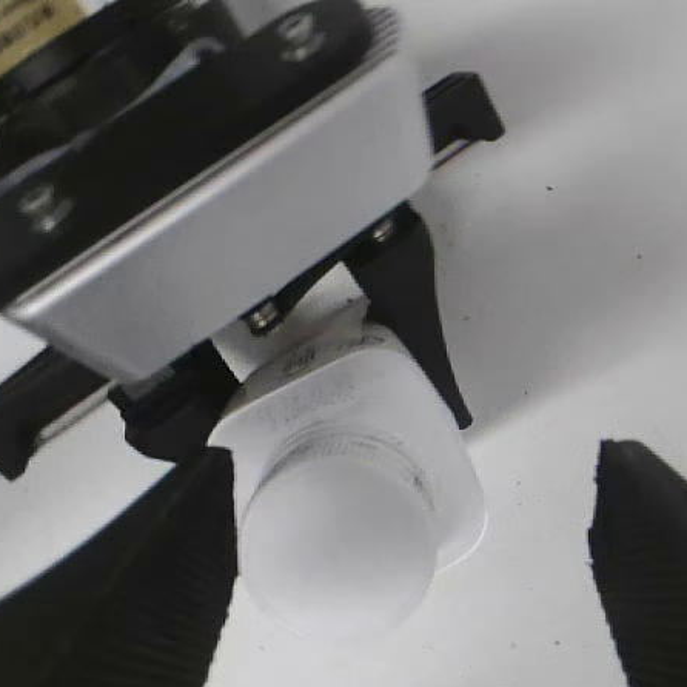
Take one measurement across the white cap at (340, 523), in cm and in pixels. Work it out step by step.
Actual size ≈ 4.0 cm
Edges: (322, 638), (356, 433)
Size in the image = √((356 - 322)² + (638 - 433)²) = 208 px
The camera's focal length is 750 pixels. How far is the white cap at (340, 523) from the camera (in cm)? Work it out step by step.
Depth = focal length × actual size / size in the image = 750 × 4.0 / 208 = 14.4 cm
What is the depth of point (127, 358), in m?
0.117
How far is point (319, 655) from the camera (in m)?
0.287
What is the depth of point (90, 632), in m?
0.072
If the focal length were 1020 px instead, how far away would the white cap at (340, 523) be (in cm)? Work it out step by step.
Depth = focal length × actual size / size in the image = 1020 × 4.0 / 208 = 19.6 cm
